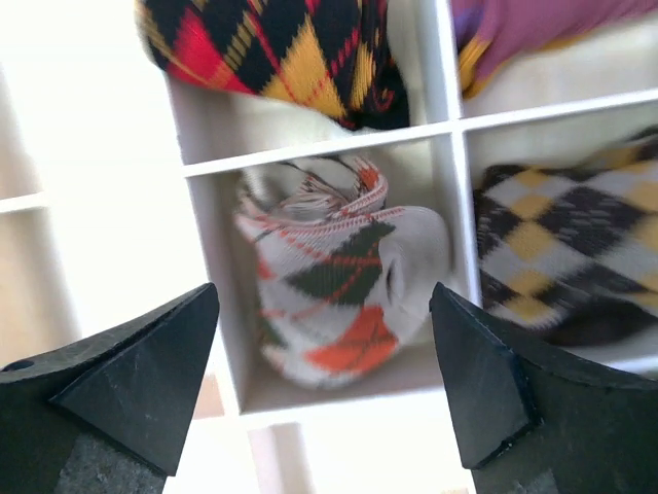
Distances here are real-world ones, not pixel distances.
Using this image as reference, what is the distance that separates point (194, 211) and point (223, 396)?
8.0 cm

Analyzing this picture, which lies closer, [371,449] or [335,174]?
[335,174]

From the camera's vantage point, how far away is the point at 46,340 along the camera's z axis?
21.4 centimetres

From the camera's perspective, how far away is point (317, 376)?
0.171 meters

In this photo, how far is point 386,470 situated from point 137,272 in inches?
6.94

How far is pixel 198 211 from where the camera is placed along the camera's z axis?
164mm

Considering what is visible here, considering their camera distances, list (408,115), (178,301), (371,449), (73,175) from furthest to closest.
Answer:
(371,449) > (73,175) > (408,115) > (178,301)

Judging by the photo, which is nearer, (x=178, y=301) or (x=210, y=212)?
(x=178, y=301)

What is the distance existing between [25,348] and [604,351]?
11.34 inches

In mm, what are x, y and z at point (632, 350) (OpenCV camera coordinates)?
(129, 46, 174)

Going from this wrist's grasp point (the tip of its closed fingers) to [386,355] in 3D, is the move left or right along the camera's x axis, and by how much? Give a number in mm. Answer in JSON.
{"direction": "right", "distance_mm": 27}

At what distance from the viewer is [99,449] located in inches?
3.05

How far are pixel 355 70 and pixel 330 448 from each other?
0.644 ft

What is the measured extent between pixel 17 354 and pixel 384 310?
0.201 m

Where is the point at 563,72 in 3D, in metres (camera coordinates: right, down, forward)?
(0.107, -0.081, 0.188)

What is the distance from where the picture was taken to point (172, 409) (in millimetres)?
110

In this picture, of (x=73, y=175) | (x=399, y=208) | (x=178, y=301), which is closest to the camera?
(x=178, y=301)

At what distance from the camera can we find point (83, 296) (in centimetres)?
21.2

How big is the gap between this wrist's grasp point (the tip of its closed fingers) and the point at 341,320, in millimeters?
14

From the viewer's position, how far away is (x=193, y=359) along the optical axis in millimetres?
126

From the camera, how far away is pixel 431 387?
0.175 meters

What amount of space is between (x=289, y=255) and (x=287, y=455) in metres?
0.143

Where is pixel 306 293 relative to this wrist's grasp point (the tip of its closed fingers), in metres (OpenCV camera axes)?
(-0.006, 0.000, 0.001)

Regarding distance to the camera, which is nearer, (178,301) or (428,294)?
(178,301)

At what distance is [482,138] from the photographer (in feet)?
0.635

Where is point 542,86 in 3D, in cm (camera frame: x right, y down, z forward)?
(9.7, -7.5, 19.0)

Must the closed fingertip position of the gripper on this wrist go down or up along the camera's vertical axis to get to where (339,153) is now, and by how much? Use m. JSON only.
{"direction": "up", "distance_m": 0.055}
